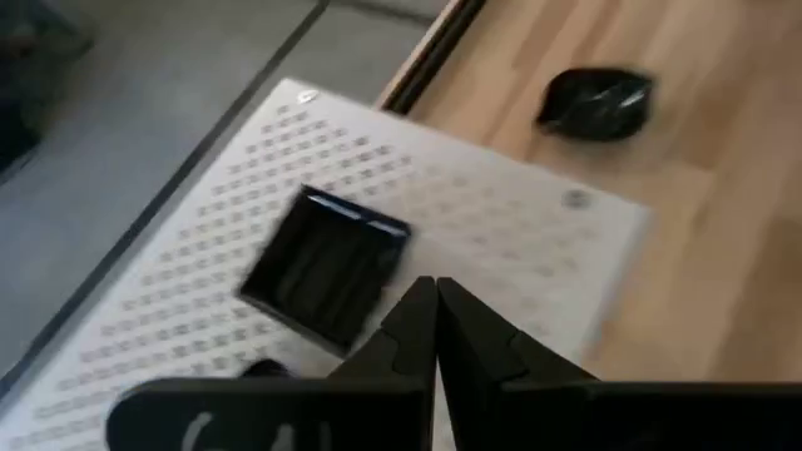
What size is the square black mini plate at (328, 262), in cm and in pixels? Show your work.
Physical span ≈ 6.4 cm
Edges: (290, 326), (359, 205)
Span in pixels = √((359 - 290)² + (326 - 205)²) = 139 px
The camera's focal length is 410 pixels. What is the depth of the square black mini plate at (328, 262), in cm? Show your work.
Depth = focal length × physical span / span in pixels = 410 × 6.4 / 139 = 18.9 cm
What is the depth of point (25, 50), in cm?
226.2
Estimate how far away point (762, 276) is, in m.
0.289
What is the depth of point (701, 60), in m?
0.376
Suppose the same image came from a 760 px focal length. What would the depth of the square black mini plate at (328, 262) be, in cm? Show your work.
Depth = focal length × physical span / span in pixels = 760 × 6.4 / 139 = 35.0 cm
